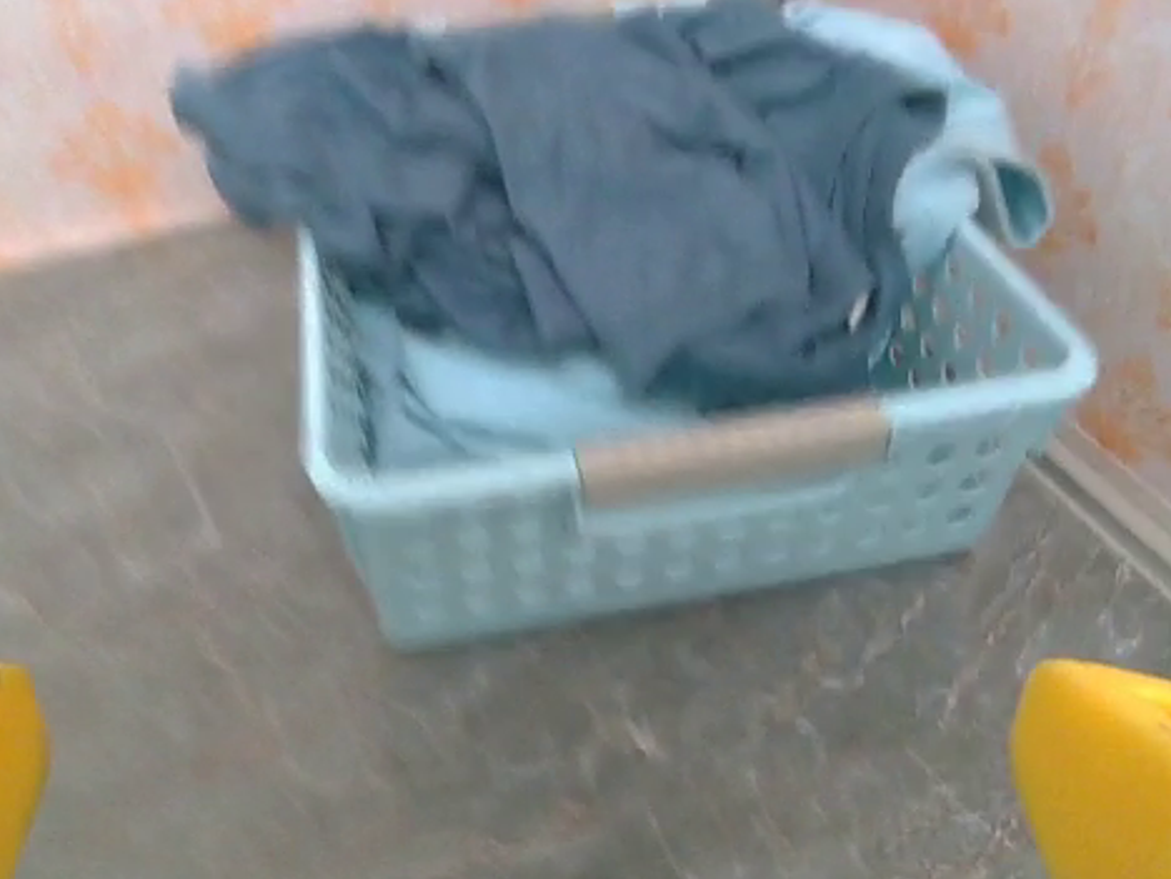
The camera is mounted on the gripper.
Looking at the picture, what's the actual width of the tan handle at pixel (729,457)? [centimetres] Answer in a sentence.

Side to side, the width of the tan handle at pixel (729,457) is about 1.7 cm.

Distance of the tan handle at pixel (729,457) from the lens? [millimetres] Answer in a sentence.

The tan handle at pixel (729,457) sits 239 mm from the camera.

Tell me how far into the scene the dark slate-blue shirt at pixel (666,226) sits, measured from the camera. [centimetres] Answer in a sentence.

From the lens, the dark slate-blue shirt at pixel (666,226) is about 34.1 cm away.

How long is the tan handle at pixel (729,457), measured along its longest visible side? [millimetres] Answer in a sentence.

The longest side of the tan handle at pixel (729,457) is approximately 80 mm.

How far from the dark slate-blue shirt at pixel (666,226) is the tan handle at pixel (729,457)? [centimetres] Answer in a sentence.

Taking depth into account, the tan handle at pixel (729,457) and the dark slate-blue shirt at pixel (666,226) are 12.3 cm apart.

